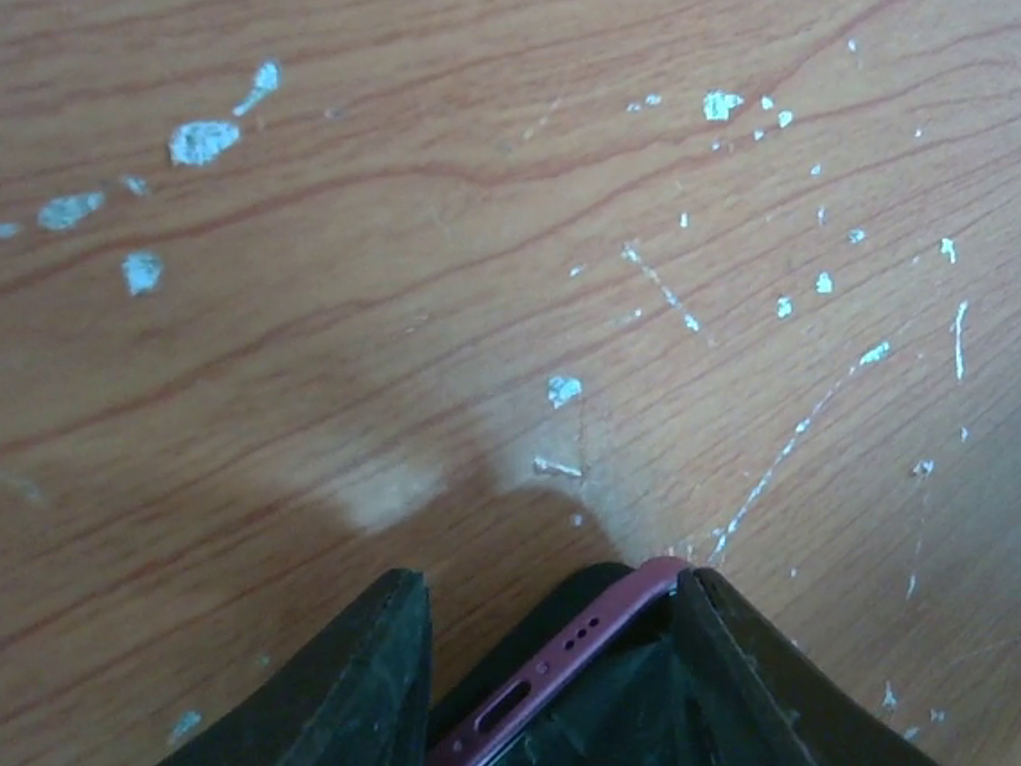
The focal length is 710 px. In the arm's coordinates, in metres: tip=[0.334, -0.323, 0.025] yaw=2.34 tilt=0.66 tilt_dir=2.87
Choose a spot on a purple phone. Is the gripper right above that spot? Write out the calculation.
Purple phone: pixel (472, 743)
Going straight down, the gripper lands at: (497, 574)
Gap right in the image: about -0.007 m
Gap up in the image: about -0.023 m
Image right, in the arm's axes = (cos(yaw), sin(yaw)) = (cos(2.34), sin(2.34)) = (-0.696, 0.718)
Image up, in the arm's axes = (-sin(yaw), cos(yaw)) = (-0.718, -0.696)
Move = gap right * image right + gap up * image up = -0.007 * (-0.696, 0.718) + (-0.023) * (-0.718, -0.696) = (0.021, 0.011) m
Goal = tip + move = (0.334, -0.323) + (0.021, 0.011) = (0.355, -0.312) m
Distance to move = sqrt(0.021^2 + 0.011^2) = 0.024 m
Lined up (within 0.02 m)? 0.024 >= 0.02, so no
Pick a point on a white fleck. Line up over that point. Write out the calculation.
White fleck: pixel (198, 142)
Going straight down, the gripper lands at: (497, 574)
Gap right in the image: about -0.038 m
Gap up in the image: about 0.060 m
Image right, in the arm's axes = (cos(yaw), sin(yaw)) = (cos(2.34), sin(2.34)) = (-0.696, 0.718)
Image up, in the arm's axes = (-sin(yaw), cos(yaw)) = (-0.718, -0.696)
Move = gap right * image right + gap up * image up = -0.038 * (-0.696, 0.718) + 0.060 * (-0.718, -0.696) = (-0.017, -0.069) m
Goal = tip + move = (0.334, -0.323) + (-0.017, -0.069) = (0.317, -0.392) m
Distance to move = sqrt((-0.017)^2 + (-0.069)^2) = 0.071 m
Lined up to begin with (within 0.02 m)? 0.071 >= 0.02, so no
